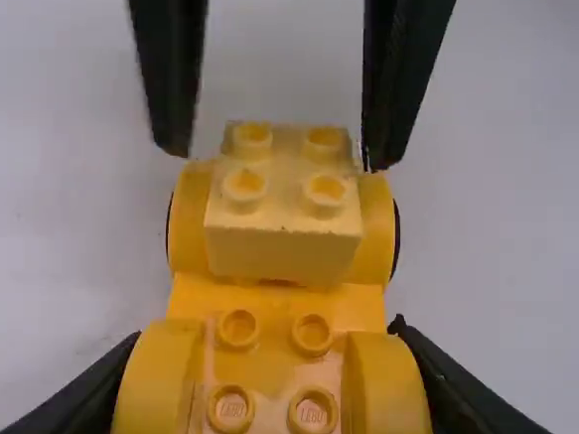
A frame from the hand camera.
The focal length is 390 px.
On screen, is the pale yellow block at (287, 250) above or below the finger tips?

above

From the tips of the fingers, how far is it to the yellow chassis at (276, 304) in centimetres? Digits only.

1.3

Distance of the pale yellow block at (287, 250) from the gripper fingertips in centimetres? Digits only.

2.9

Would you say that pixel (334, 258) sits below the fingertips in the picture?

no

